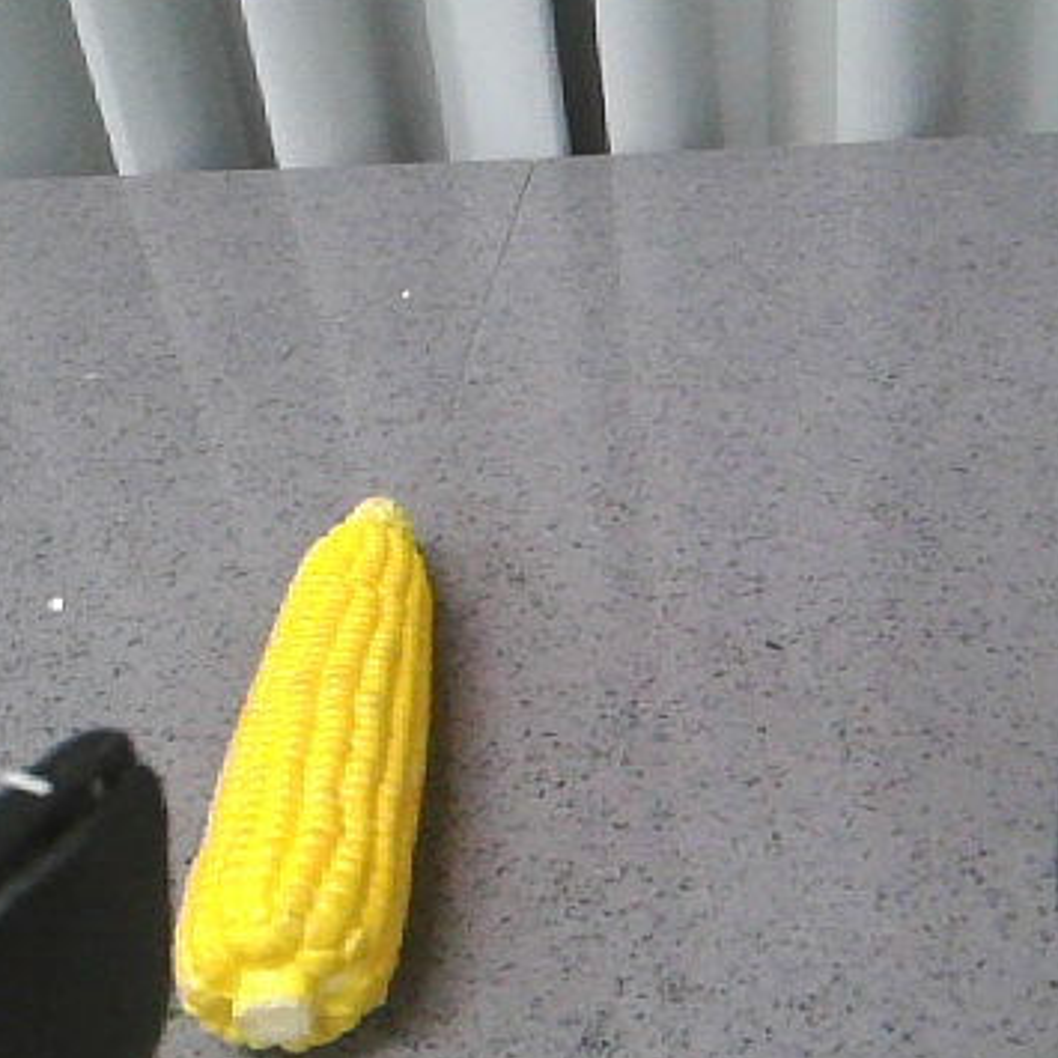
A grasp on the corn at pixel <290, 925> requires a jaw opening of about 5 cm.
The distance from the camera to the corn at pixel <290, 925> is 31 cm.
